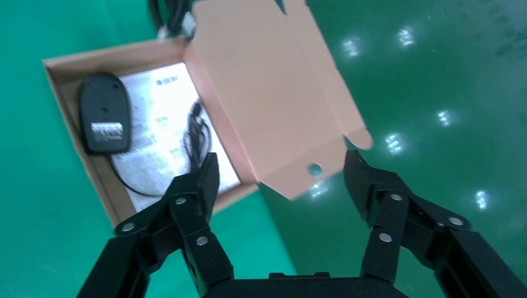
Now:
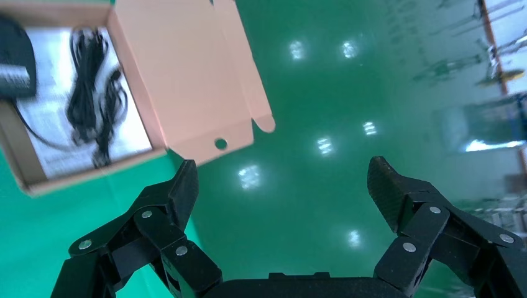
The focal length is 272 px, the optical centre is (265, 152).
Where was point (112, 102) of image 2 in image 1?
[196, 138]
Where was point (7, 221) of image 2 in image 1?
hidden
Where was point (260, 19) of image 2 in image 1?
[333, 21]
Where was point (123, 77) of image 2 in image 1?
[204, 111]
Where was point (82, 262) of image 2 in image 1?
on the gripper
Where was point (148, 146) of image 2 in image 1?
[237, 181]
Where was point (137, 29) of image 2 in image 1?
[213, 56]
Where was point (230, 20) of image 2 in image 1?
[307, 27]
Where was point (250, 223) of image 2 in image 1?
[351, 256]
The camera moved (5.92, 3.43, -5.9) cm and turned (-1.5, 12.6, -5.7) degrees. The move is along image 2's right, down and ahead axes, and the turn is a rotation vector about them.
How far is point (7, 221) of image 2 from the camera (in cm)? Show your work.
In image 1: hidden, so can't triangulate
Depth ≈ 34.1 cm
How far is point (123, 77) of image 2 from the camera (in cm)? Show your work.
In image 1: (204, 111)
Lens distortion: small
Without the rotation = (204, 111) rotated by (1.5, -12.6, 5.7) degrees = (142, 91)
Disparity in x = 142 − 123 = 19 px
Pixels from centre = 142 − 265 = -123 px
Depth = (focal length × move right − pixels from centre × move ahead) ÷ disparity = (272 × 5.92 − (-123) × (-5.9)) ÷ 19 = (1610.24 − 725.7) ÷ 19 = 884.54 ÷ 19 = 46.6 cm
